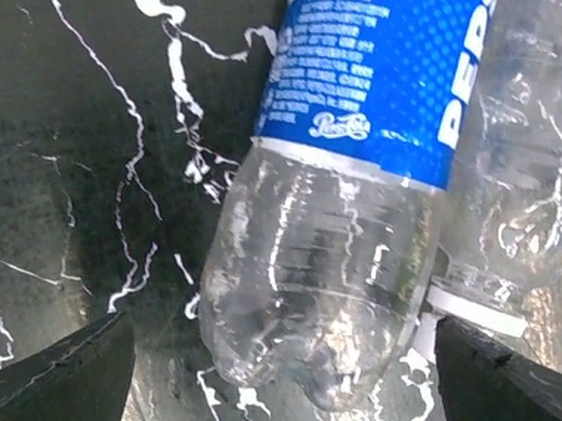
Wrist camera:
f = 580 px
Query: From the camera's perspective, is 'to the left of the bottle @ (x=318, y=266)' a wrong description of where the white cap @ (x=488, y=318) is?
Result: Yes
Query: To push the bottle @ (x=318, y=266) closer to the white cap @ (x=488, y=318), which way in the camera image should the gripper shove it, right or left?
Result: Right
